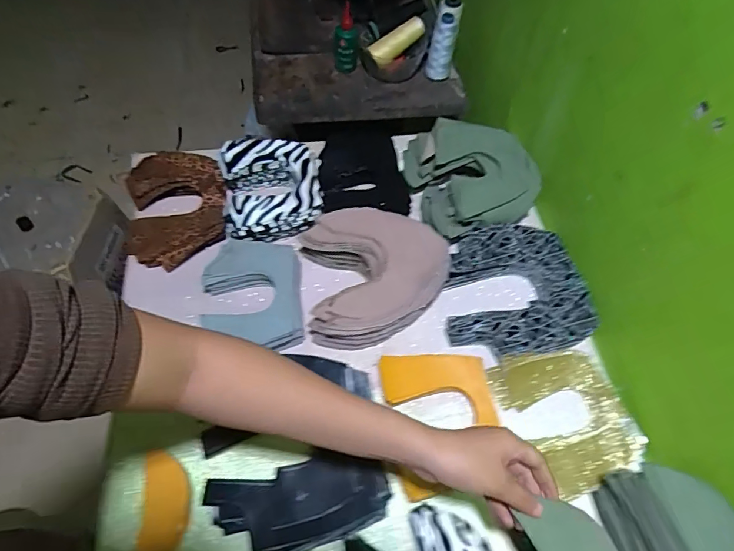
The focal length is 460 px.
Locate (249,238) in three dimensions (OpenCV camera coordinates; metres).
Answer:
(-0.162, -0.051, 0.639)

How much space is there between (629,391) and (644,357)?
0.051 meters

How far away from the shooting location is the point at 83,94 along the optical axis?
180.1cm

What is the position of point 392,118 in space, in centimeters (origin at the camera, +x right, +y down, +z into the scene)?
(4.6, -28.4, 83.6)

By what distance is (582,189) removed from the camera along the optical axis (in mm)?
611

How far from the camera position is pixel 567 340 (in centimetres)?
57.9

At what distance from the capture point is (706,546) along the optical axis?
1.360ft

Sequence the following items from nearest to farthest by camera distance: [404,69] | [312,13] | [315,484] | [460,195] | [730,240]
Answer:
[730,240]
[315,484]
[460,195]
[404,69]
[312,13]

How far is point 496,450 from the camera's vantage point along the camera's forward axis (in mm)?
383

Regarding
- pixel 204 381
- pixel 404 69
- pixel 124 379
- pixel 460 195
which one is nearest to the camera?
pixel 124 379

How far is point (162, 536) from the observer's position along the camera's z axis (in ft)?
1.535

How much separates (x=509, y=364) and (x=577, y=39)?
1.377 ft

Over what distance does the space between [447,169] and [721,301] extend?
38.0 centimetres

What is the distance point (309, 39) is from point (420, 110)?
259mm

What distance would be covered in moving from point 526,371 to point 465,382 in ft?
0.261

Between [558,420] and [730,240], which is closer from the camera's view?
[730,240]

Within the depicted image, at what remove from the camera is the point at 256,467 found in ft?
1.678

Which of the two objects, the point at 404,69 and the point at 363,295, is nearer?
the point at 363,295

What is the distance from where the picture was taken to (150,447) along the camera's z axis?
0.512 meters

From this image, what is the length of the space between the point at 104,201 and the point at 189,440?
32.12 inches

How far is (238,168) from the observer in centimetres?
66.9

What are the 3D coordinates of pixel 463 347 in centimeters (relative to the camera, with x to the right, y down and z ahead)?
(12.6, 9.4, 60.1)

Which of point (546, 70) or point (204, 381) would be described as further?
point (546, 70)
